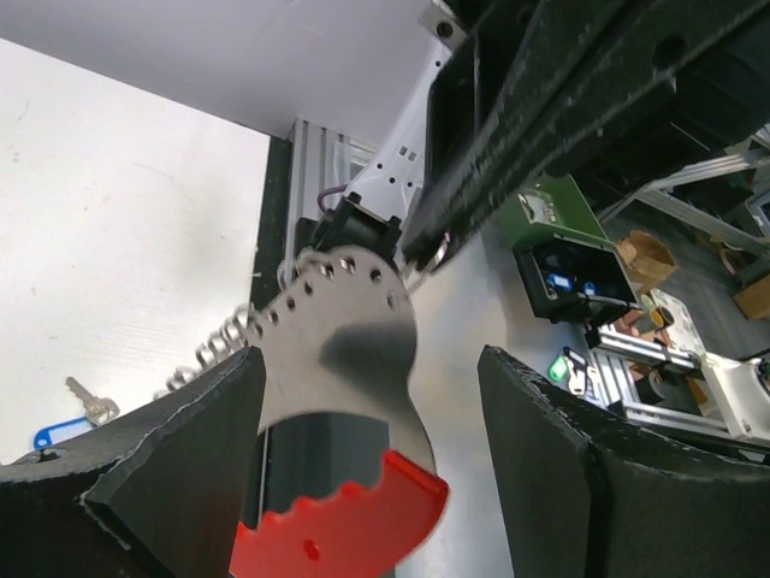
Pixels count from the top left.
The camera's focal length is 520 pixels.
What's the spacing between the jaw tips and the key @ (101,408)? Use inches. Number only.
15.1

